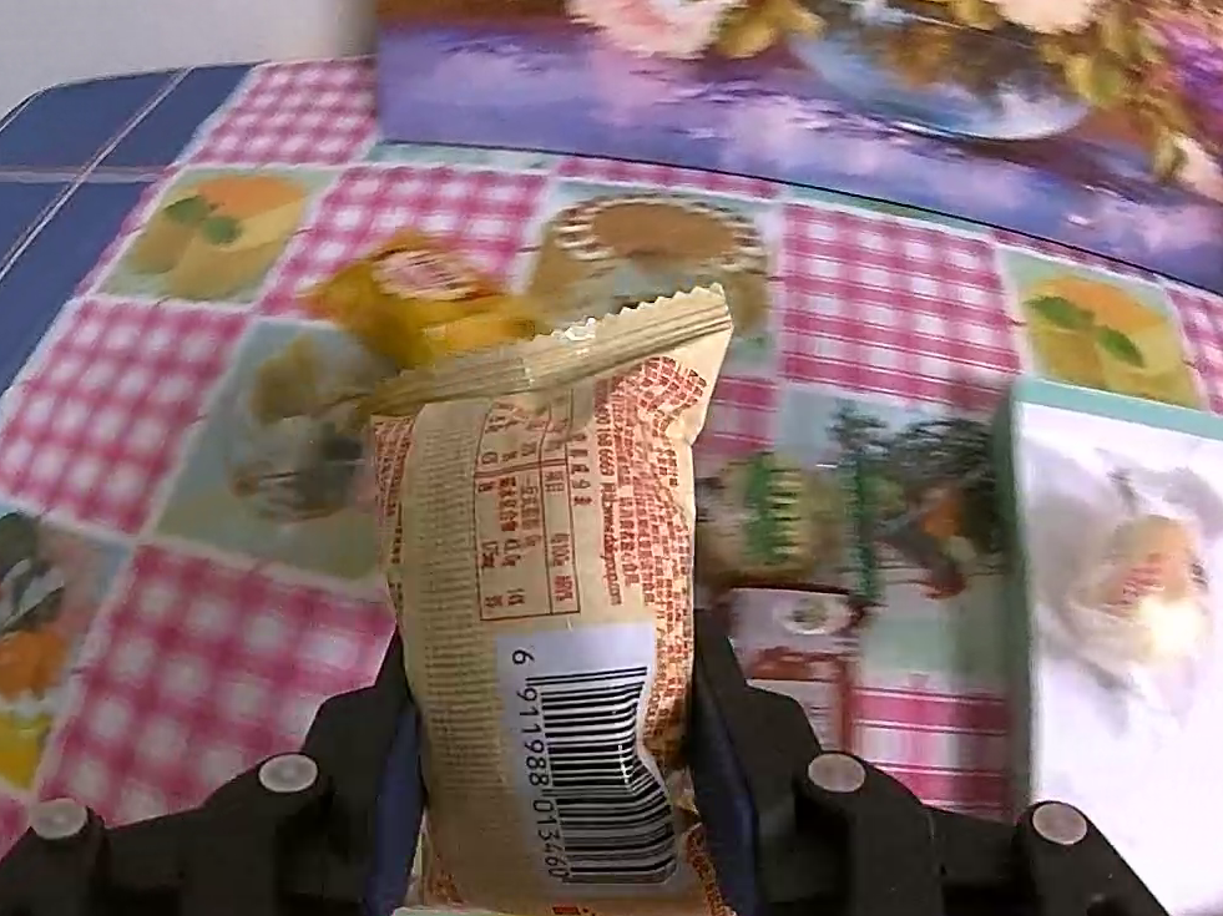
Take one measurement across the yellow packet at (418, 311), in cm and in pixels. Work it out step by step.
True size ≈ 5.6 cm
Edges: (381, 362), (462, 254)
Apparent size = √((462 − 381)² + (362 − 254)²) = 135 px
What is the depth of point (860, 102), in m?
0.351
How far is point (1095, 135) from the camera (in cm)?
31.5
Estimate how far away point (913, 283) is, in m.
0.347
